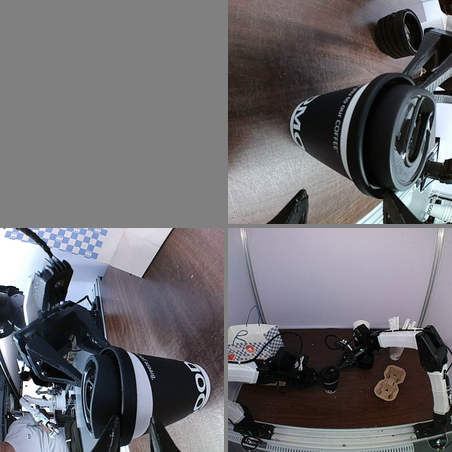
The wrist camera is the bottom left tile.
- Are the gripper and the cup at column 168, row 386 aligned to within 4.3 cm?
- Yes.
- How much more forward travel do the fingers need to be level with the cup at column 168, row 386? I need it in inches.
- Roughly 1.2 in.
